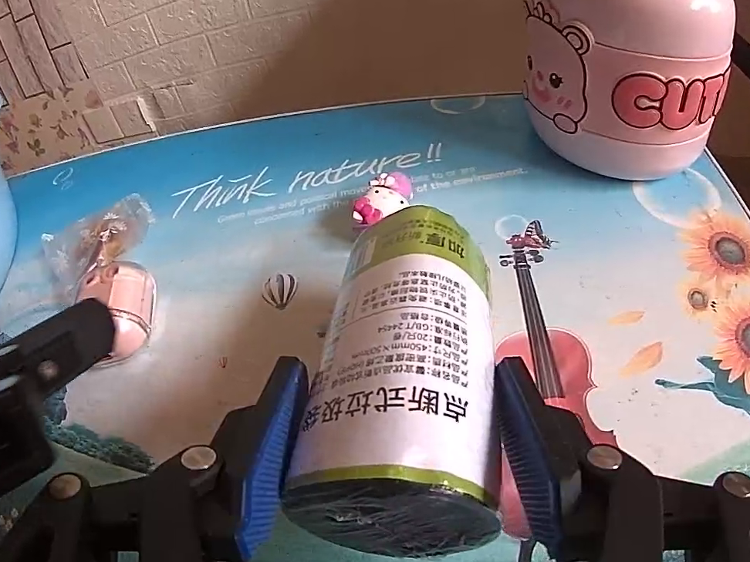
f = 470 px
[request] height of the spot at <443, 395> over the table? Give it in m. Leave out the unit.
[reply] 0.056
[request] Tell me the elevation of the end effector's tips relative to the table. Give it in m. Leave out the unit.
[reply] 0.030
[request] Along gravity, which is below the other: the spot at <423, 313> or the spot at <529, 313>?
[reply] spot at <529, 313>
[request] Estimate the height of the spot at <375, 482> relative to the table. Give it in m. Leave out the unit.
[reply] 0.061
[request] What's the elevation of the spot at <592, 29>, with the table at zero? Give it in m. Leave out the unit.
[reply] 0.079
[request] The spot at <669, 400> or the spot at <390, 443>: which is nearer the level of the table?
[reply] spot at <669, 400>
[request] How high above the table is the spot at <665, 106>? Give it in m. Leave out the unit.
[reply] 0.050
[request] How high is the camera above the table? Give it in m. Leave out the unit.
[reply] 0.147
